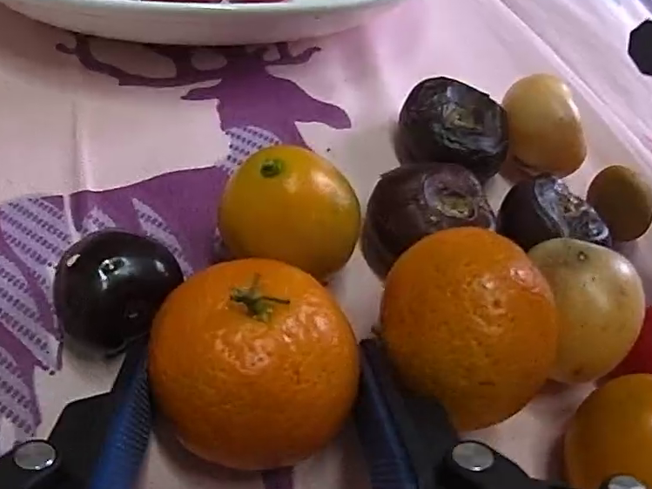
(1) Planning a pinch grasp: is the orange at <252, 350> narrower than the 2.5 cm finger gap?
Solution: no
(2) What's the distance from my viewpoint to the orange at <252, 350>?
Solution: approximately 9.8 cm
